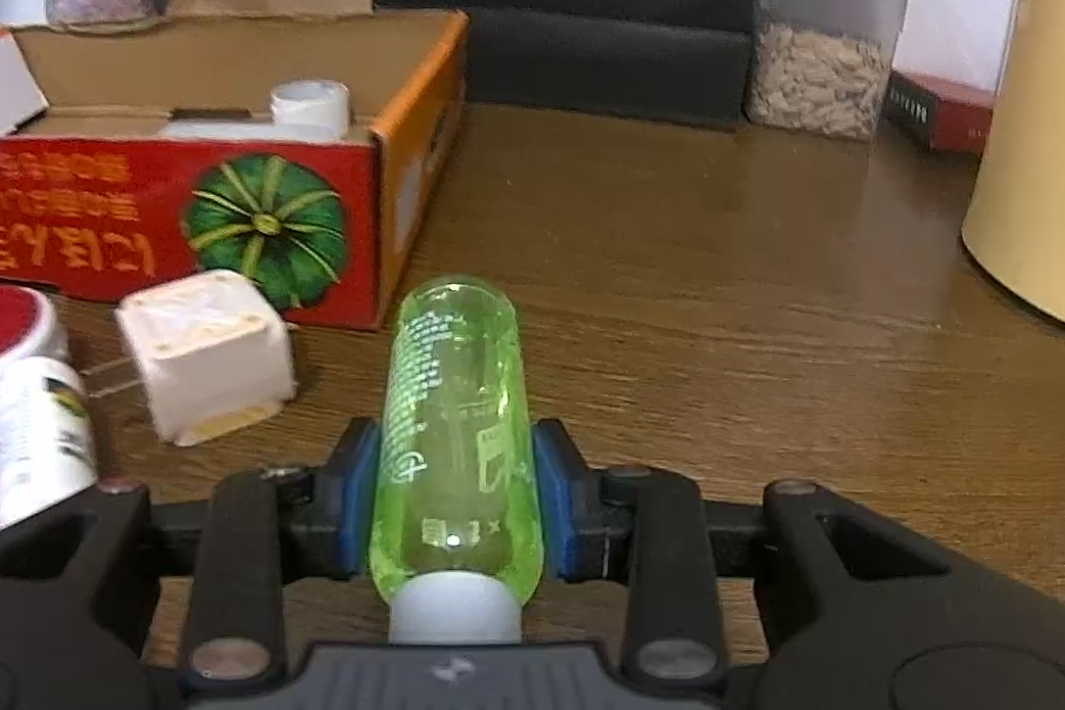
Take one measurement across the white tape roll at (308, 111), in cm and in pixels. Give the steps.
Physical size ≈ 4.6 cm
Edge pixels: (270, 109), (350, 109)
Size in pixels = 350 - 270 = 80 px
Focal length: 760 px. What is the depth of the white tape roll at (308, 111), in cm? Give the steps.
Distance = focal length · physical size / size in pixels = 760 · 4.6 / 80 = 43.7 cm
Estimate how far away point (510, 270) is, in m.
0.307
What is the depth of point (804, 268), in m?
0.312
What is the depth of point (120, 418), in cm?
21.7
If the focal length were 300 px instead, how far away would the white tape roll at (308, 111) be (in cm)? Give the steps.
Distance = focal length · physical size / size in pixels = 300 · 4.6 / 80 = 17.2 cm
